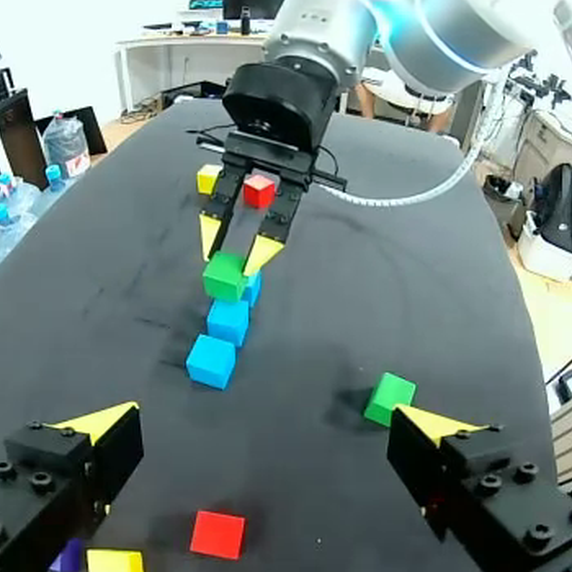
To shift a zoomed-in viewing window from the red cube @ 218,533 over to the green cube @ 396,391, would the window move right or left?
right

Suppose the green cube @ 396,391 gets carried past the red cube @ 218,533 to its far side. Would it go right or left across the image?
left

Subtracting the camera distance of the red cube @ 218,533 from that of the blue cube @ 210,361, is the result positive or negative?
positive

